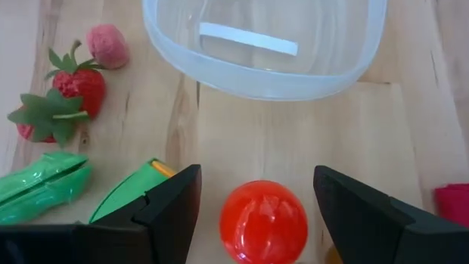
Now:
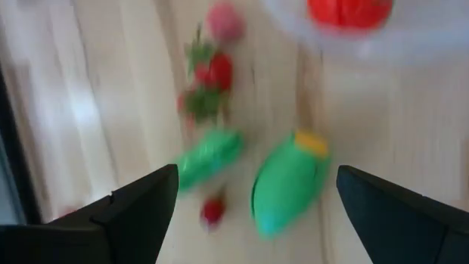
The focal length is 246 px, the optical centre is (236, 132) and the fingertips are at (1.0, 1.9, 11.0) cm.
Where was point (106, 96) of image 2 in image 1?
out of view
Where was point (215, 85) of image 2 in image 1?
[74, 101]
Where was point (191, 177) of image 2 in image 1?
out of view
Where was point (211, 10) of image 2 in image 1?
[93, 27]
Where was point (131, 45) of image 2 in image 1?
out of view
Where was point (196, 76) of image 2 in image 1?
[52, 84]
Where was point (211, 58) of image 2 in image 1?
[77, 70]
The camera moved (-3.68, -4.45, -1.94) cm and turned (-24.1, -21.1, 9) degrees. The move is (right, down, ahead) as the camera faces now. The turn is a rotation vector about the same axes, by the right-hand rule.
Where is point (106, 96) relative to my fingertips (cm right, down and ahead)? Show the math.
In image 1: out of view, so can't triangulate
Estimated depth ≈ 24.8 cm
Right of the camera ≈ -13.3 cm
Down from the camera ≈ -3.7 cm
Offset = (right, down, depth) − fingertips = (-13.3, -3.7, 24.8) − (1.0, 1.9, 11.0) = (-14.3, -5.6, 13.8) cm
Would the fingertips close on that exact spot? no
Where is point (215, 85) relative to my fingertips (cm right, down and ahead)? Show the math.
In image 1: (74, 101)
Lens distortion: small
With the camera's turn undone = (74, 101) rotated by (24.1, 21.1, -9) degrees = (161, 17)
Parallax in y = 17 − 85 = -68 px
Pixels from centre = 17 − 132 = -115 px
Depth = (focal length × move down − pixels from centre × move ahead) ÷ parallax = (246 × (-4.45) − (-115) × (-1.94)) ÷ (-68) = (-1094.7 − 223.1) ÷ (-68) = -1317.8 ÷ (-68) = 19.4 cm
Right of the camera = (x − centre x) × depth ÷ focal length = (215 − 236) × 19.4 ÷ 246 = -1.7 cm
Down from the camera = (y − centre y) × depth ÷ focal length = (85 − 132) × 19.4 ÷ 246 = -3.7 cm
Offset = (right, down, depth) − fingertips = (-1.7, -3.7, 19.4) − (1.0, 1.9, 11.0) = (-2.7, -5.6, 8.4) cm
Would the fingertips close on that exact spot? no
